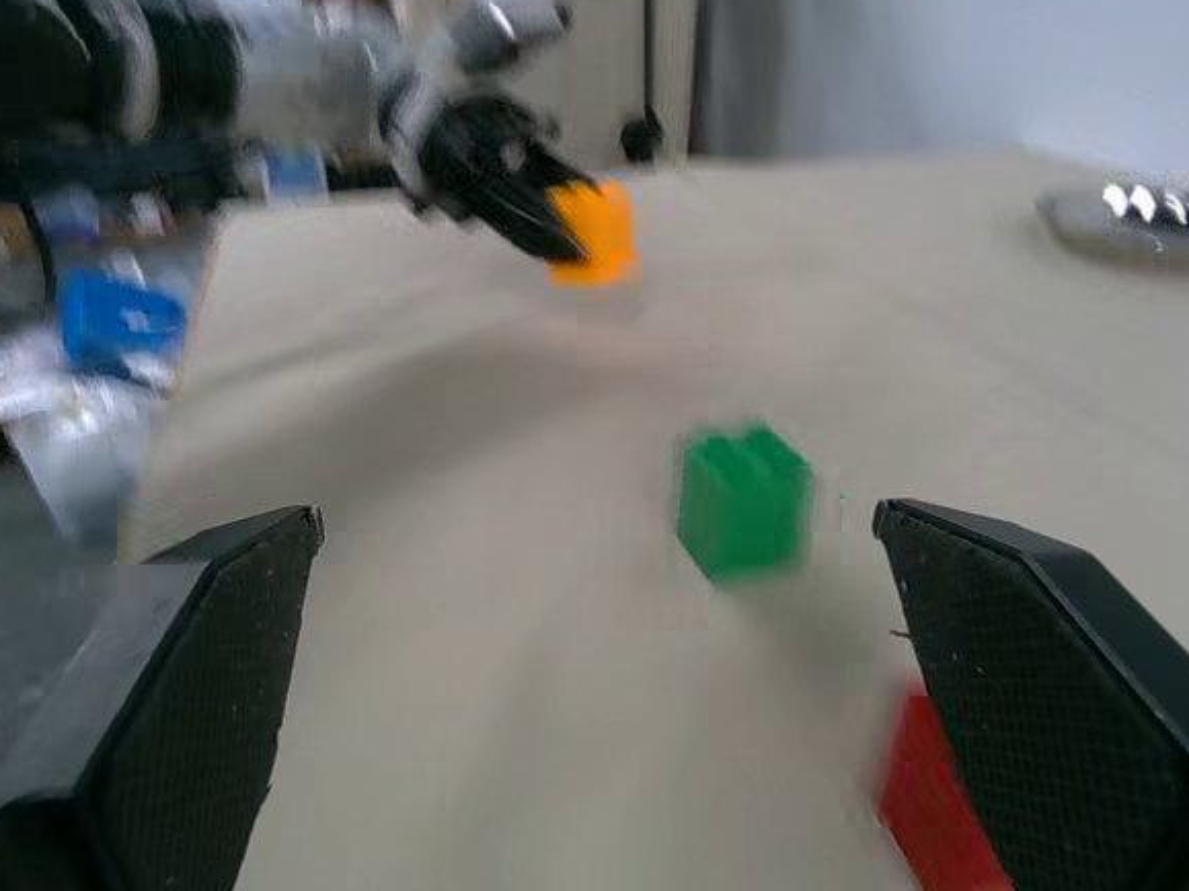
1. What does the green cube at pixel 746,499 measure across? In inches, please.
I'd put it at 1.8 inches.
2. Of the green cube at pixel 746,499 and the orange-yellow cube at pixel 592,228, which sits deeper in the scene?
Probably the orange-yellow cube.
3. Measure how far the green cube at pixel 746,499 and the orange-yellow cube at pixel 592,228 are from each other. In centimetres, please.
They're about 20.2 centimetres apart.
